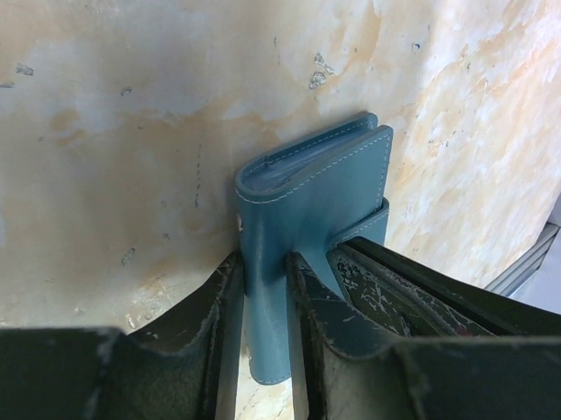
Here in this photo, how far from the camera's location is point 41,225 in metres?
0.097

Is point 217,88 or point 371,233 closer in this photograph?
point 217,88

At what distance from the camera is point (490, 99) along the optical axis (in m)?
0.243

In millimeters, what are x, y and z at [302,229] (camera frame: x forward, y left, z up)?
(141, -8, -7)

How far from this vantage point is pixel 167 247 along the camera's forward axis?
0.127 metres

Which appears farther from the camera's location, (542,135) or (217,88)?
(542,135)

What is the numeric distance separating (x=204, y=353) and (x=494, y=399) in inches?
2.43

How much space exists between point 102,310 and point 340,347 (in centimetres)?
8.4

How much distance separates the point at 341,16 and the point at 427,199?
14.4 centimetres

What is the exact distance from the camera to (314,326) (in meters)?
0.089

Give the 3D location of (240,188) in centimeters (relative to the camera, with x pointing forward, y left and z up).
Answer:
(12.3, 1.3, 0.7)

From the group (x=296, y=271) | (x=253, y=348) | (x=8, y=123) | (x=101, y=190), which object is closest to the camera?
(x=8, y=123)

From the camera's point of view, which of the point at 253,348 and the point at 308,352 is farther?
the point at 253,348

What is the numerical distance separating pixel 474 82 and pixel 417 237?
0.324 feet

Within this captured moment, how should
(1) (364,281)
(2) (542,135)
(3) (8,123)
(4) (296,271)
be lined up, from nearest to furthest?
(3) (8,123), (4) (296,271), (1) (364,281), (2) (542,135)

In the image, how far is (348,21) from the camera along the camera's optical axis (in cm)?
13.7

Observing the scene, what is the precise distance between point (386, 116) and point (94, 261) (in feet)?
0.433

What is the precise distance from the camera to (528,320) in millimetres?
121

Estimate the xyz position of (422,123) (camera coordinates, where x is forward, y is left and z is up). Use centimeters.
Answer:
(20.0, -7.1, 4.3)

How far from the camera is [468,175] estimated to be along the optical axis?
0.274m

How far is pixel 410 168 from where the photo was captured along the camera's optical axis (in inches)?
8.42

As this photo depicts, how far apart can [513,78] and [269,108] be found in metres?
0.197

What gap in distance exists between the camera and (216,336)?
97 mm
